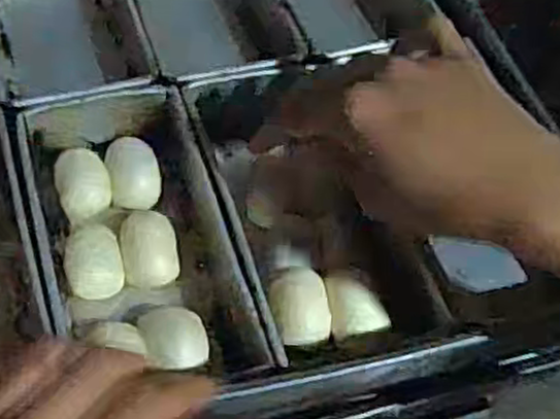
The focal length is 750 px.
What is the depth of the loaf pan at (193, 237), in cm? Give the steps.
Edges: (123, 86), (225, 379)
Physical size ≈ 18.0 cm
Size in pixels = √((225 − 123)² + (379 − 86)²) = 310 px
Depth = focal length × physical size ÷ size in pixels = 750 × 18.0 ÷ 310 = 43.5 cm
